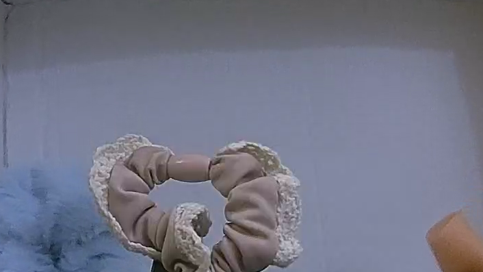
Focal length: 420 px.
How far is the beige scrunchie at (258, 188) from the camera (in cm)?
10.8
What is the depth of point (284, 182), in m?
0.108
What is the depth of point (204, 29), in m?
0.210
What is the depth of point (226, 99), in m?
0.202
